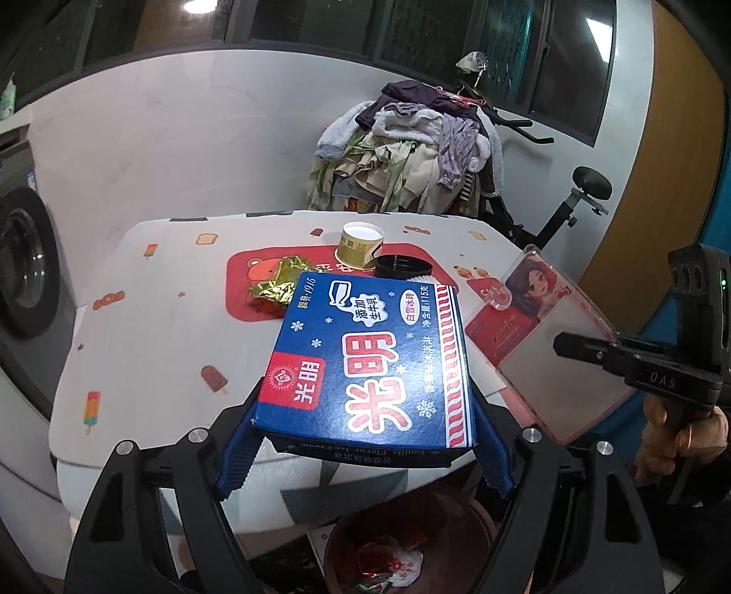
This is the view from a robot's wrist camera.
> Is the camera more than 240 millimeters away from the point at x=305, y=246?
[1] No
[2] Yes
2
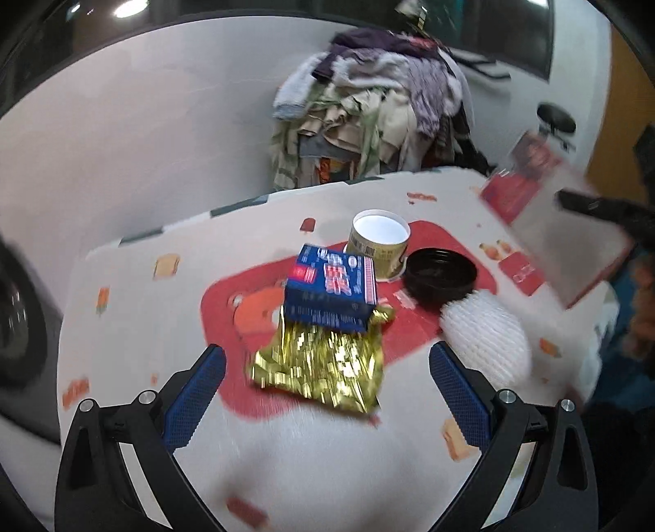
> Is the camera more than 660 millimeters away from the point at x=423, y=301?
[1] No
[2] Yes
1
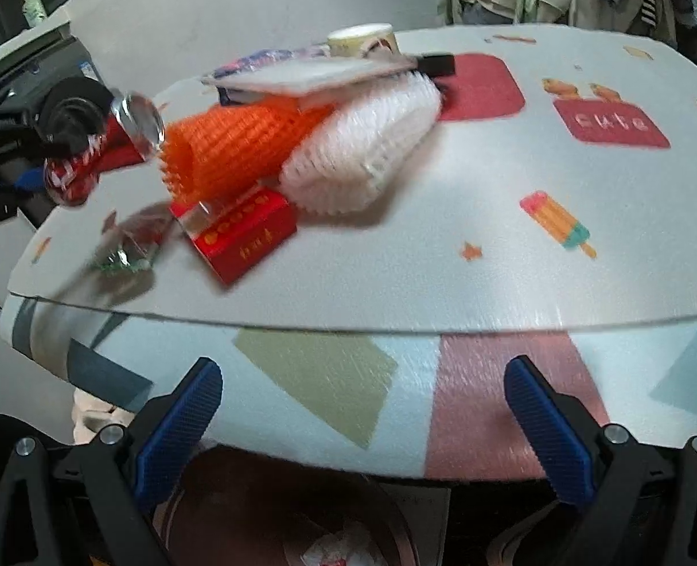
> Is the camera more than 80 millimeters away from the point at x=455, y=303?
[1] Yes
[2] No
1
